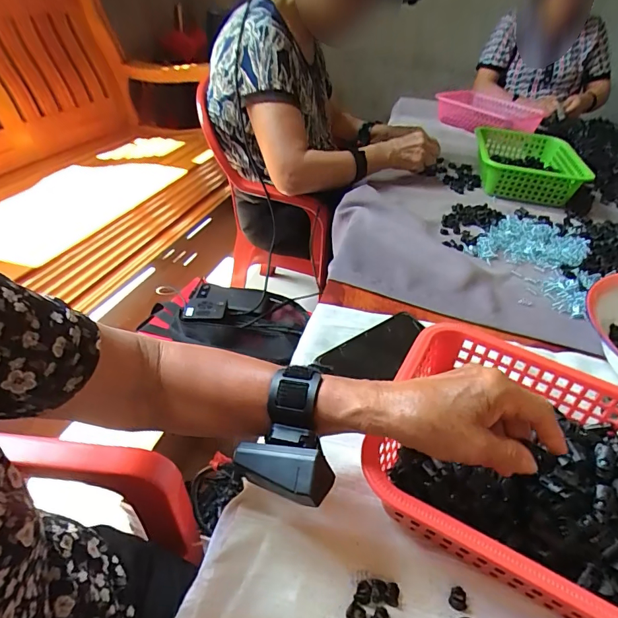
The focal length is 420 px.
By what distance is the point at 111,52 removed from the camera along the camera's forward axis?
137.6cm

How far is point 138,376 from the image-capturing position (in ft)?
1.01

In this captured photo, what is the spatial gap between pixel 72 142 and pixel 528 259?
127.3 centimetres

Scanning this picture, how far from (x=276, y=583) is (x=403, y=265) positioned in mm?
453

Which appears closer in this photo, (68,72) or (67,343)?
(67,343)

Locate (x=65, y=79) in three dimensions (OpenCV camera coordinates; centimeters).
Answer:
(-79.4, -74.8, 136.5)

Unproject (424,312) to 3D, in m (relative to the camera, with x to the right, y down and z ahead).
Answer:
(0.157, 0.005, 0.568)

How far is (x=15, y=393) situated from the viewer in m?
0.24

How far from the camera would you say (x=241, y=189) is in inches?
34.18

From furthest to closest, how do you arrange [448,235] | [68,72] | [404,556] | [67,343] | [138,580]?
[68,72] → [448,235] → [138,580] → [404,556] → [67,343]

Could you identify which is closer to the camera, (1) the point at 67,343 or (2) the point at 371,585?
(1) the point at 67,343

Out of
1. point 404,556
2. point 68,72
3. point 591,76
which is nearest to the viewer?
point 404,556

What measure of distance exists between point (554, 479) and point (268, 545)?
0.24 m

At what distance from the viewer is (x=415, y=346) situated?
41.9cm

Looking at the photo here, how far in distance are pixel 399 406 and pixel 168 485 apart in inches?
10.96

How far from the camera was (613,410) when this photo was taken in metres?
0.39

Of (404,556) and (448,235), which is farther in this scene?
(448,235)

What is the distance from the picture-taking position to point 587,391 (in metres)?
0.40

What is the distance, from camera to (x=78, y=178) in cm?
124.8

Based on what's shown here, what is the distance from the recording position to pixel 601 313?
0.56 m

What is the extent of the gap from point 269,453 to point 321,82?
80.8cm

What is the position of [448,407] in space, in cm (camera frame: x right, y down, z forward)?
(9.0, 6.3, 27.1)

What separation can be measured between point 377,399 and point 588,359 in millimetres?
392
